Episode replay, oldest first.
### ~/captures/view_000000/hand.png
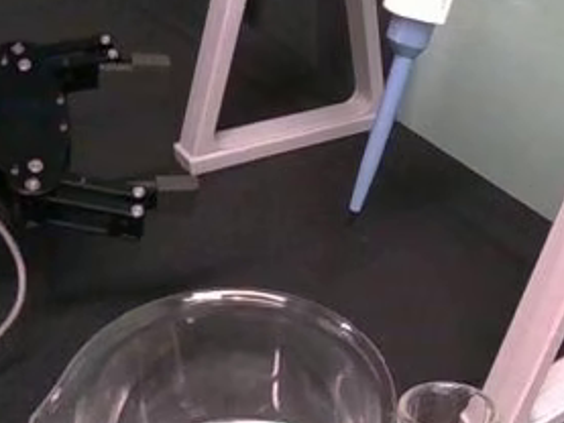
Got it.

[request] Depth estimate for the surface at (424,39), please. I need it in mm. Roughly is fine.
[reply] 360 mm
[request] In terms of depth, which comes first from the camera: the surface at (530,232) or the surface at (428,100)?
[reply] the surface at (530,232)
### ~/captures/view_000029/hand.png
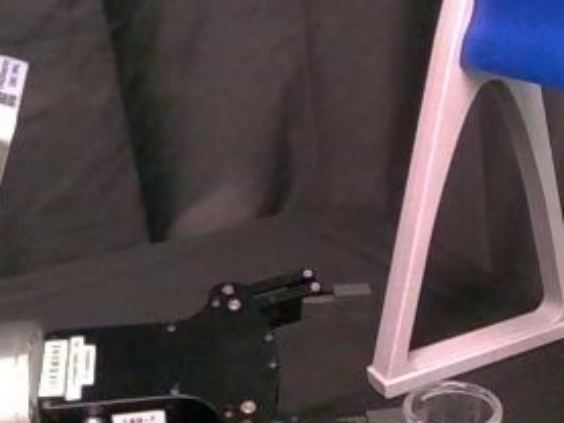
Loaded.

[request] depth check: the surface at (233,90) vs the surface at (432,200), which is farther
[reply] the surface at (233,90)
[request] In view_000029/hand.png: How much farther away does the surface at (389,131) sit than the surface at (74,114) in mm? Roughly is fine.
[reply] 117 mm
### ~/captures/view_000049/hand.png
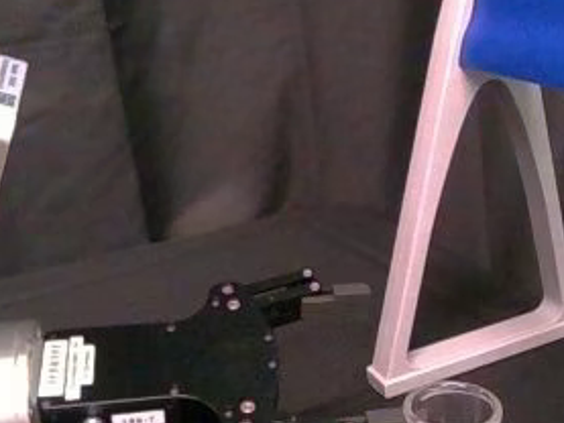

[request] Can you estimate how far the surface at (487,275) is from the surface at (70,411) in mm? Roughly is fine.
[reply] 431 mm
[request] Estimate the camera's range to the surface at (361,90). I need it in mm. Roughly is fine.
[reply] 838 mm
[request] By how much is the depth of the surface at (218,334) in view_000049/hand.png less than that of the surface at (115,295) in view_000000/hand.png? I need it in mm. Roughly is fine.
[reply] 87 mm
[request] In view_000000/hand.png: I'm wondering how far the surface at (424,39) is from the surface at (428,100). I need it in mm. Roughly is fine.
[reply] 692 mm
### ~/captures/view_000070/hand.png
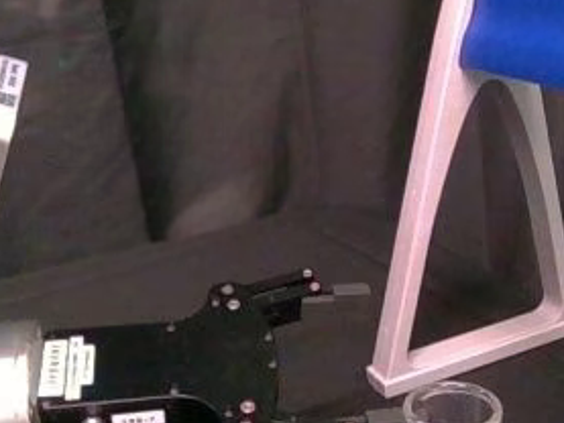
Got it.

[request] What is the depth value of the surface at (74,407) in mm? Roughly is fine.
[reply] 329 mm
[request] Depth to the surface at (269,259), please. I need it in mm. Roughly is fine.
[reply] 751 mm
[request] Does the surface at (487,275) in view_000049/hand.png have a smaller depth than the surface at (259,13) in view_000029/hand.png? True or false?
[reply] true
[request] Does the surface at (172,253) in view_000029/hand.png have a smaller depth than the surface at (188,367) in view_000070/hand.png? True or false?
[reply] false
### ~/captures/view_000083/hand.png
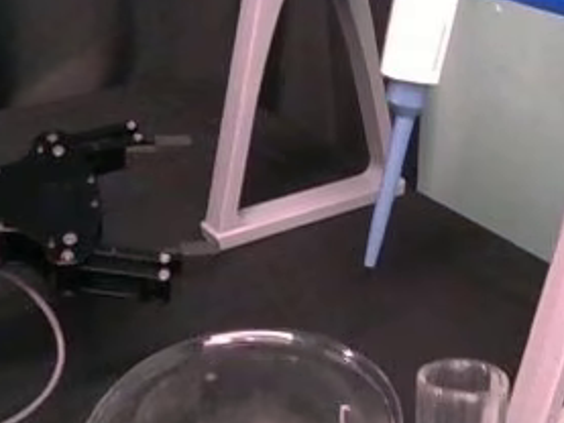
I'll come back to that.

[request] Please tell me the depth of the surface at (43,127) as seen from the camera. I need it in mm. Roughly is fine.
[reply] 794 mm
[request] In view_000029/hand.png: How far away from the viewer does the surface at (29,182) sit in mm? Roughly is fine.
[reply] 748 mm
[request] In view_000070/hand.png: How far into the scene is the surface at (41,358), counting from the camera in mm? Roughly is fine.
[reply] 345 mm
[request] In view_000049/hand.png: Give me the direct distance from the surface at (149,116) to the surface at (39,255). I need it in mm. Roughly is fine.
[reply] 164 mm
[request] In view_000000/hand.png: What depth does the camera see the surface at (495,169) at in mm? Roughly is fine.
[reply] 979 mm
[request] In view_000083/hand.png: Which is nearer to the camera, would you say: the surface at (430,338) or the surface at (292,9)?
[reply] the surface at (430,338)
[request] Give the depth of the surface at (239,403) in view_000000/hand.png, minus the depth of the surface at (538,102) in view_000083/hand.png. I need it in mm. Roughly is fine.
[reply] -607 mm
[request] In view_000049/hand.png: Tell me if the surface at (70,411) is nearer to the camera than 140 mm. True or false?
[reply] false
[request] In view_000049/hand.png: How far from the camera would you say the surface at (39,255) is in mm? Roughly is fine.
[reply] 776 mm
